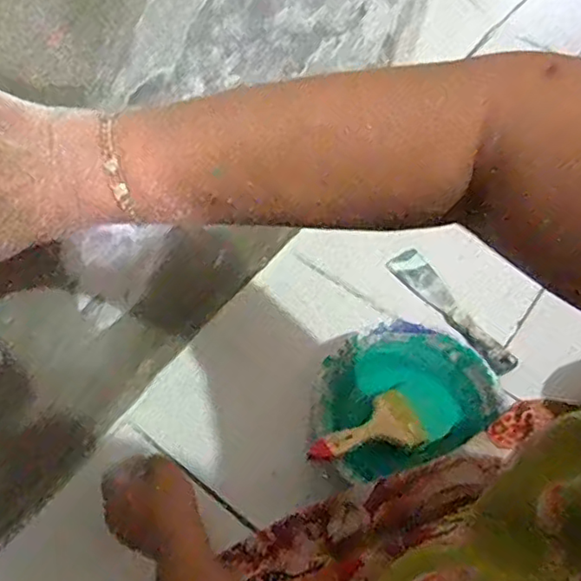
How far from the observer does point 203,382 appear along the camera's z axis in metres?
0.70

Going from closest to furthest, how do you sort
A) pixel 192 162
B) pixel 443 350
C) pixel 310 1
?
pixel 192 162 < pixel 310 1 < pixel 443 350

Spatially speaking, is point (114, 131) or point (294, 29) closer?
point (114, 131)

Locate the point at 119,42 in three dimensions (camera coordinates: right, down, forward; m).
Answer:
(-0.105, -0.153, 0.362)

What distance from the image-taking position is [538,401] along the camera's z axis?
0.68m

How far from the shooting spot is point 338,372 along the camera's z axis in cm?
65.0

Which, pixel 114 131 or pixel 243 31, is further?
pixel 243 31

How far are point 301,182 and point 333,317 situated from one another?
0.48 metres

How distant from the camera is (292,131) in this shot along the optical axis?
0.910 feet

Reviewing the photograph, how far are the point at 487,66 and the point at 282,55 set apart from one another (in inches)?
10.93

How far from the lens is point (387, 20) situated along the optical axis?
67.3 cm

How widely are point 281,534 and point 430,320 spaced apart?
1.085 ft

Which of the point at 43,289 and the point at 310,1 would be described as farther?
the point at 310,1

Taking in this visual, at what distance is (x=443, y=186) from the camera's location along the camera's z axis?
278mm

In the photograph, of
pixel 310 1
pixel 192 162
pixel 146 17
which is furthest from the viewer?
pixel 310 1

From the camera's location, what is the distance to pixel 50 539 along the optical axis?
64.9 centimetres

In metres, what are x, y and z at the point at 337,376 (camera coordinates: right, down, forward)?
(0.052, 0.095, 0.649)

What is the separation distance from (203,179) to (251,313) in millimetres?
487

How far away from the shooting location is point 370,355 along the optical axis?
0.67 meters

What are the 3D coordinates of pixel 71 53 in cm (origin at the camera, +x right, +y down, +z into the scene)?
(-12.5, -13.5, 33.5)

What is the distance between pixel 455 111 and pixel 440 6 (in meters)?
0.93

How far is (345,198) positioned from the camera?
29.5 cm

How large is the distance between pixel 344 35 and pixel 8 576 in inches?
26.14
